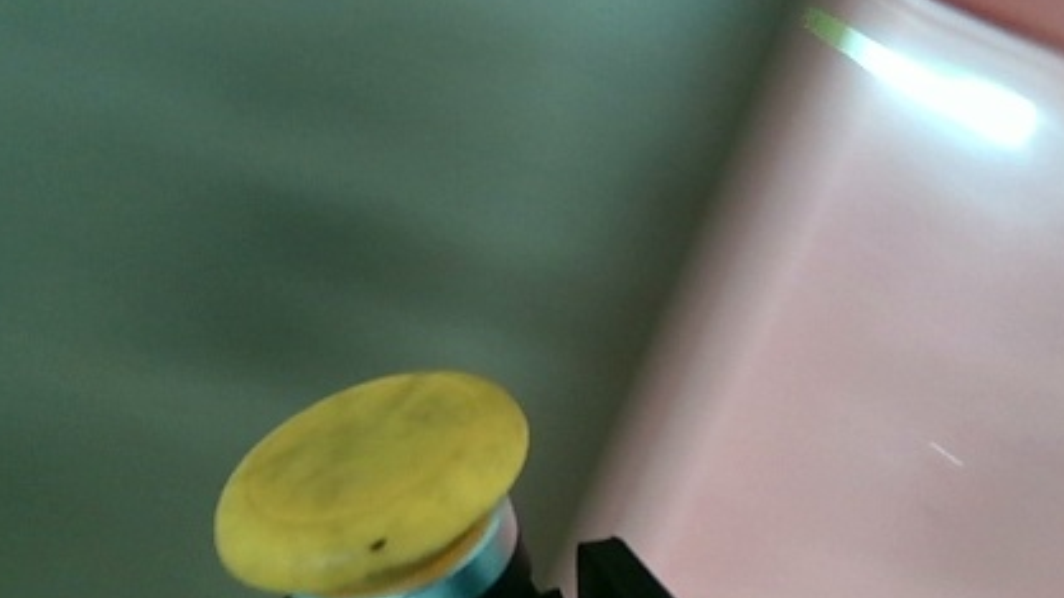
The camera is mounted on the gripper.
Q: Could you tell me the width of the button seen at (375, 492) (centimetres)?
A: 4
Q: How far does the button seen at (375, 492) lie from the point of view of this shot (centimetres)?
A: 12
